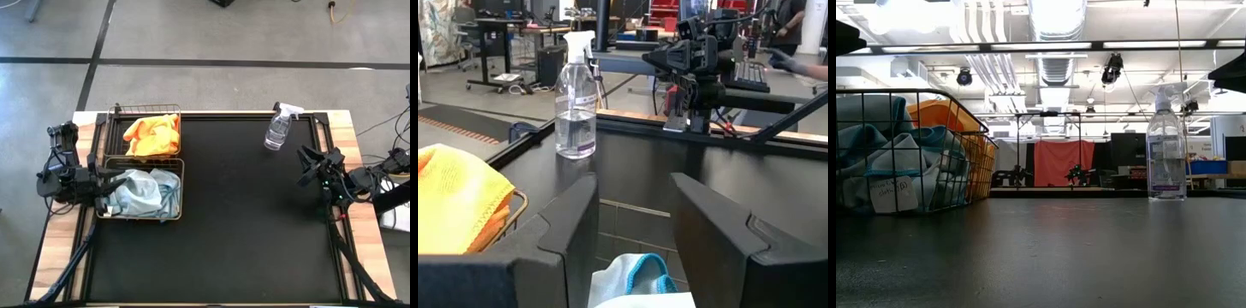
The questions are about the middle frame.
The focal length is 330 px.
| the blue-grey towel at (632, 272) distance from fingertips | 6.5 in |
